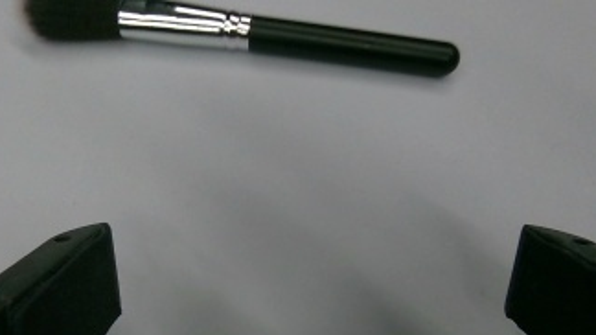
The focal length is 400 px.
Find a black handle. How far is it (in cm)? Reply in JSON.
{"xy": [280, 37], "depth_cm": 13.6}
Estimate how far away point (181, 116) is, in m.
0.138
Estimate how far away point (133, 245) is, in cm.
12.3
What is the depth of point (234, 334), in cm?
11.6
